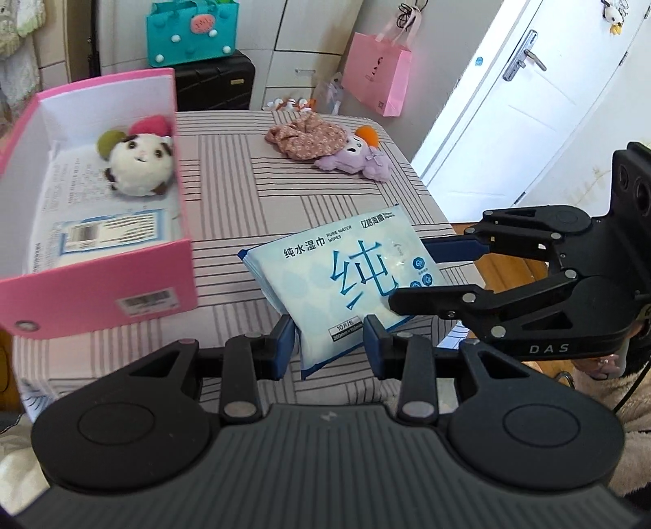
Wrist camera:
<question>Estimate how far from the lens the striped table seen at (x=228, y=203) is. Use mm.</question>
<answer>Roughly 343 mm.</answer>
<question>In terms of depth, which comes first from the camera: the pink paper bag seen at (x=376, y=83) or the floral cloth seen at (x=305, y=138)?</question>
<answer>The floral cloth.</answer>
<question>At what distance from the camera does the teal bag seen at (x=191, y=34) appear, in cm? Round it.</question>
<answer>Roughly 68 cm.</answer>
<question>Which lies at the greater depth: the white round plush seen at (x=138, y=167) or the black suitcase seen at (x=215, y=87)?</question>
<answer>The black suitcase.</answer>
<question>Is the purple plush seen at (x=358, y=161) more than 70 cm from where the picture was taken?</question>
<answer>No.</answer>
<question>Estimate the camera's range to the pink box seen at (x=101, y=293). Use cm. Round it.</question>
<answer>Roughly 17 cm.</answer>
